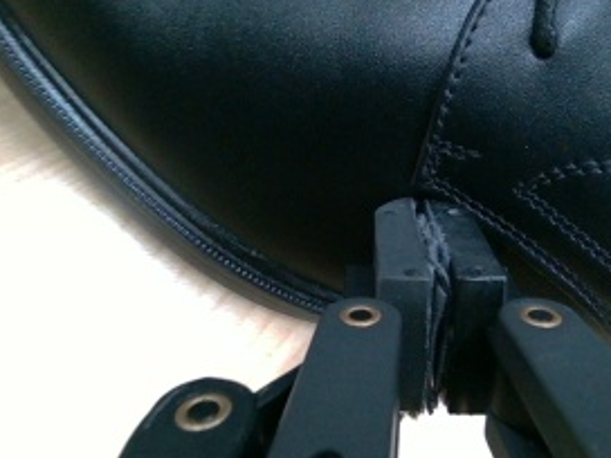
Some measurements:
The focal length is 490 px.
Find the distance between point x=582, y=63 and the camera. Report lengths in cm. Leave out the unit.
8.6

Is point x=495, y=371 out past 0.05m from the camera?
Yes

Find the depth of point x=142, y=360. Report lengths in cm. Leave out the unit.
12.2

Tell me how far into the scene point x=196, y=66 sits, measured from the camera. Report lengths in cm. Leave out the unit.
9.9

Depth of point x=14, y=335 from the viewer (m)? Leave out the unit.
0.117

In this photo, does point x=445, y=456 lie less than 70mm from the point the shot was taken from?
No

